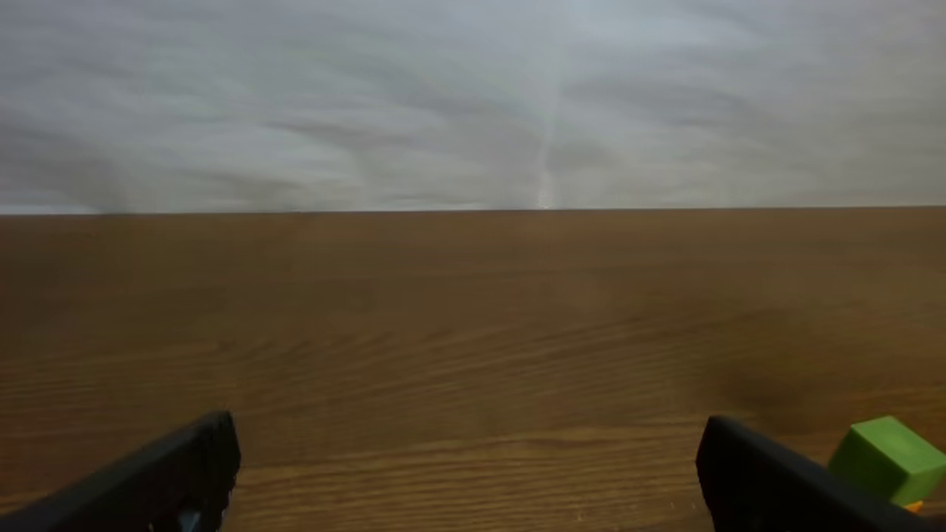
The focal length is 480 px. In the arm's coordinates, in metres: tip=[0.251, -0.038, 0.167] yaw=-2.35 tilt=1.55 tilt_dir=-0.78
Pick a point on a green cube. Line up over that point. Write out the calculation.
Green cube: at (884, 458)
Spot straight below the gripper: below the image
Error right in the image ≈ 0.191 m
Error up in the image ≈ 0.091 m
Image right, in the arm's axes = (cos(yaw), sin(yaw)) = (cos(-2.35), sin(-2.35)) = (-0.703, -0.711)
Image up, in the arm's axes = (-sin(yaw), cos(yaw)) = (0.711, -0.703)
Move = error right * image right + error up * image up = 0.191 * (-0.703, -0.711) + 0.091 * (0.711, -0.703) = (-0.070, -0.200) m
Target = tip + move = (0.251, -0.038) + (-0.070, -0.200) = (0.181, -0.238) m
Length of the move = sqrt((-0.070)^2 + (-0.200)^2) = 0.212 m
Lined up before the move (within 0.02 m)? 0.212 >= 0.02, so no
